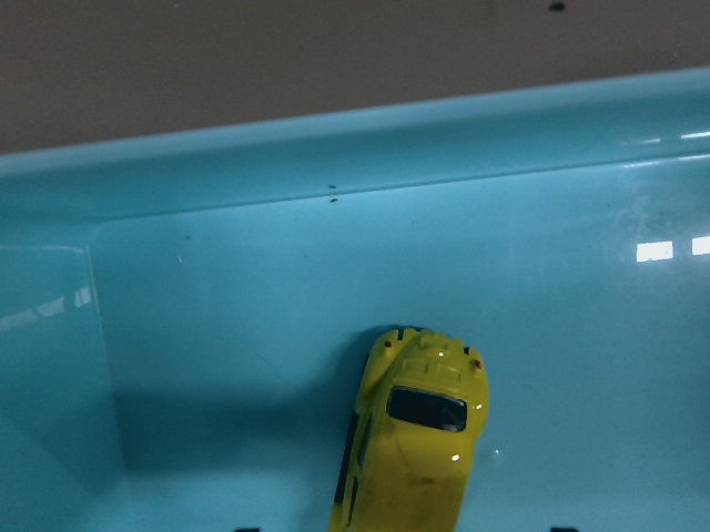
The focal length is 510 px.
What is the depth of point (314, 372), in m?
0.206
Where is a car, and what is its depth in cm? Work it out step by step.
Location: (419, 412)
Endpoints: (351, 424), (473, 451)
Span in pixels = √((473 − 351)² + (451 − 424)²) = 125 px
True span ≈ 4.4 cm
Distance = focal length × true span ÷ span in pixels = 510 × 4.4 ÷ 125 = 18.0 cm
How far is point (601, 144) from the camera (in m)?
0.171
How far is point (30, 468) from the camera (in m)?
0.169
